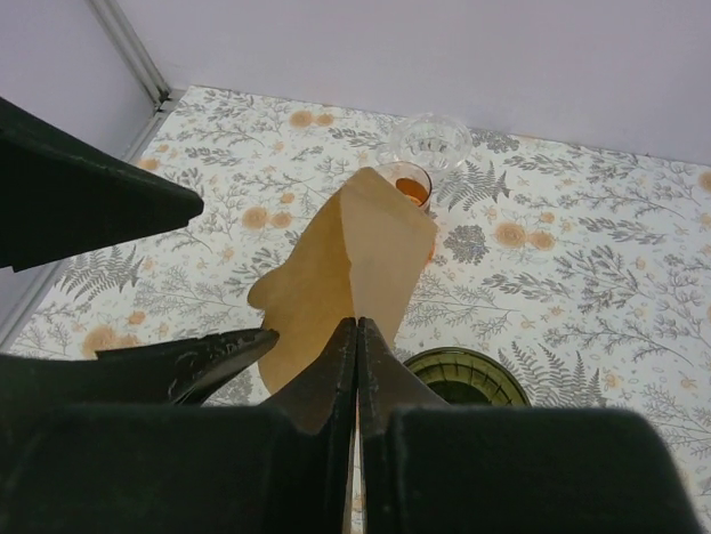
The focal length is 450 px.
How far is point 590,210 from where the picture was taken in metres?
0.600

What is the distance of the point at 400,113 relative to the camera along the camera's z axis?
0.722m

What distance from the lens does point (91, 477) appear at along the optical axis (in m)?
0.030

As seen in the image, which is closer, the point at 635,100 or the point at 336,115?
the point at 635,100

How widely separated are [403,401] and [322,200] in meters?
0.595

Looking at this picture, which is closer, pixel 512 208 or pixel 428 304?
pixel 428 304

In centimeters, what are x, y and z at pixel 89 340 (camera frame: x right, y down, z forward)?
(-35.1, 9.7, 58.8)

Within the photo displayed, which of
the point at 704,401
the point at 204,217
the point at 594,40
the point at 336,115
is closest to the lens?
the point at 704,401

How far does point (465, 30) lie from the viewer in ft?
1.857

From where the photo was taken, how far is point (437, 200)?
636 mm

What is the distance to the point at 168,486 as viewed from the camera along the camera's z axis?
0.030 metres

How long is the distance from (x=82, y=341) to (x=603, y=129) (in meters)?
0.769

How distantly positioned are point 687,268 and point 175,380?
0.636 m

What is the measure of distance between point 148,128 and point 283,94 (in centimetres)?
25.7

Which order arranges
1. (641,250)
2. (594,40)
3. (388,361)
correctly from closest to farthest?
(388,361), (594,40), (641,250)

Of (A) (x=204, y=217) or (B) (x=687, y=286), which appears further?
(A) (x=204, y=217)

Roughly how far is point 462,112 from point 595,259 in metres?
0.291

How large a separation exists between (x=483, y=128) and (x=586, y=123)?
5.68 inches

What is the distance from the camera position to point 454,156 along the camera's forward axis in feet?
2.184

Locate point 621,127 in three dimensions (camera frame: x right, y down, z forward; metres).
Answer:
(0.368, -0.194, 0.612)

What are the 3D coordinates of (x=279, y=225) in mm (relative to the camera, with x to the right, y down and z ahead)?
(-110, -60, 645)

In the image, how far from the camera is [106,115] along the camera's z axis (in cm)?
75.9

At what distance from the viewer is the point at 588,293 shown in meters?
0.544
